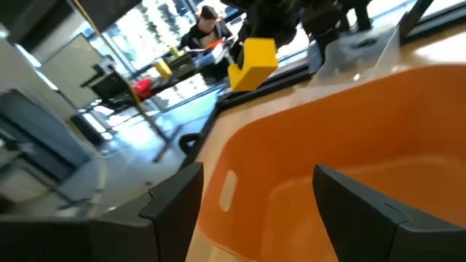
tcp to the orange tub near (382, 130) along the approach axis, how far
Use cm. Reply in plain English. That'd be 18.2 centimetres.
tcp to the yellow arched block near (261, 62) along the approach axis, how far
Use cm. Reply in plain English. That'd be 18.1 centimetres.
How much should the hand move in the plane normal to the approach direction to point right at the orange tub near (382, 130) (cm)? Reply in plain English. Move the gripper 17.5 centimetres right and 4.2 centimetres down.
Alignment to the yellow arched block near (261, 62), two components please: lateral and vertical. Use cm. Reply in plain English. Adjust 1.8 centimetres right and 3.9 centimetres up.
